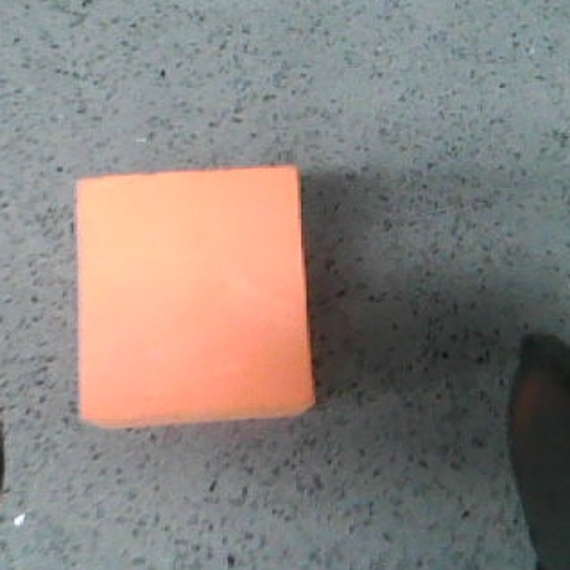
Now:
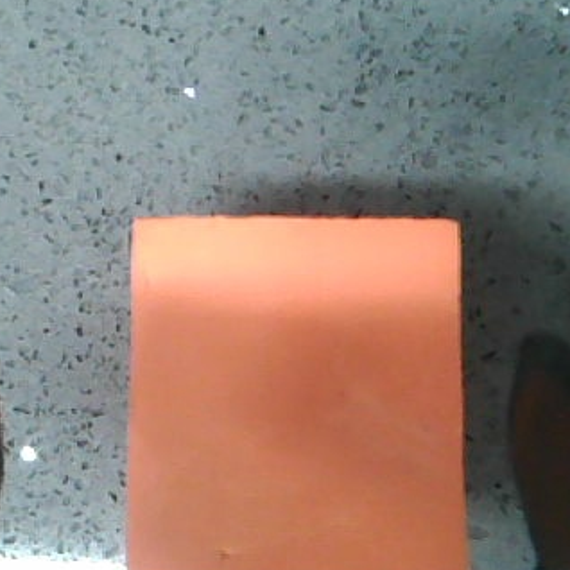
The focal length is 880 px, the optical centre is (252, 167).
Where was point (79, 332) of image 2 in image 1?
[34, 300]
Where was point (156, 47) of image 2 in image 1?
[84, 88]
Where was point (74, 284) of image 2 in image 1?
[28, 265]
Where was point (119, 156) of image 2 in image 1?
[59, 169]
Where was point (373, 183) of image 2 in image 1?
hidden
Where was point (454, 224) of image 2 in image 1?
[293, 170]
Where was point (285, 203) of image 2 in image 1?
hidden
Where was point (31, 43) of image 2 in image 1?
out of view
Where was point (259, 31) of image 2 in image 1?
[161, 73]
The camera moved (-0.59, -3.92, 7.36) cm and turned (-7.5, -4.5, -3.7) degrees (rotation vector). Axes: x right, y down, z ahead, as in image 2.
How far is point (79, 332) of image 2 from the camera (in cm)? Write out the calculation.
Same point in image 1: (34, 300)
Lens distortion: small
Corrected for the turn = (34, 300) rotated by (7.5, 4.5, 3.7) degrees = (104, 171)
Shift in y = 171 - 332 = -161 px
Pixels from centre = 171 - 167 = 4 px
Depth = (focal length · move down - pixels from centre · move ahead) / shift = (880 · (-3.92) - 4 · 7.36) / (-161) = (-3449.6 - 29.44) / (-161) = -3479.04 / (-161) = 21.6 cm
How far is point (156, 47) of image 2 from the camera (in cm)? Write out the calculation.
Same point in image 1: (84, 88)
Lens distortion: small
Corrected for the turn = (84, 88) rotated by (7.5, 4.5, 3.7) degrees = (161, -37)
Shift in y = -37 - 47 = -84 px
Pixels from centre = -37 - 167 = -204 px
Depth = (focal length · move down - pixels from centre · move ahead) / shift = (880 · (-3.92) - (-204) · 7.36) / (-84) = (-3449.6 - (-1501.44)) / (-84) = -1948.16 / (-84) = 23.2 cm
